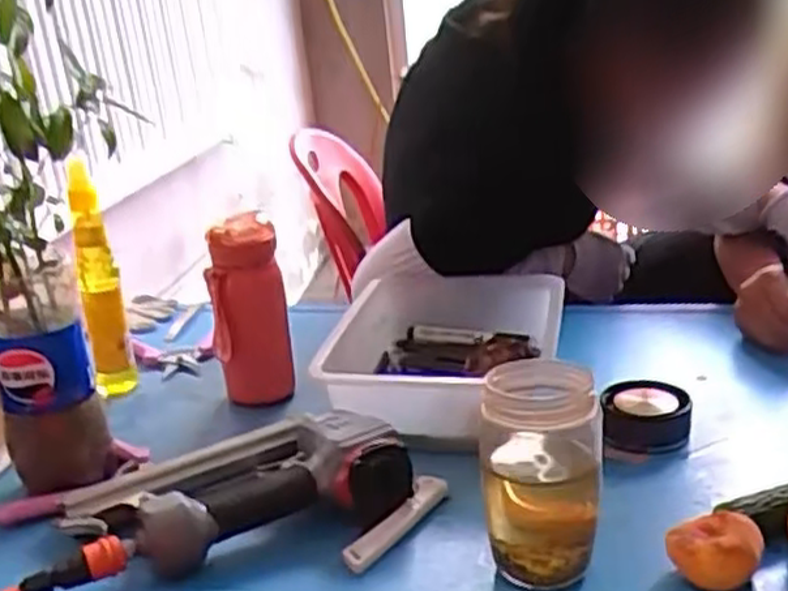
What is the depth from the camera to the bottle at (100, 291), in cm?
82.8
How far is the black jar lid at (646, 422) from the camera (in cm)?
75.6
